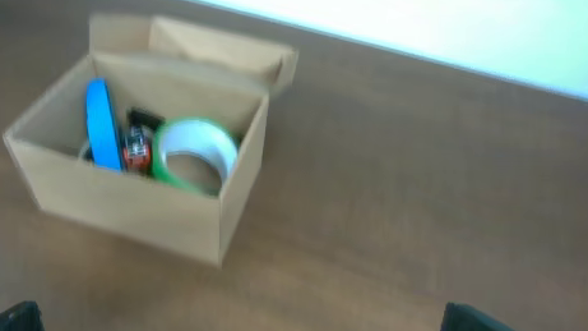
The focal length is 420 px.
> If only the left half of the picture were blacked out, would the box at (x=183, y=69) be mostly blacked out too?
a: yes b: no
a
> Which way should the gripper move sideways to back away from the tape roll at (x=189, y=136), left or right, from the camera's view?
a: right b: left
a
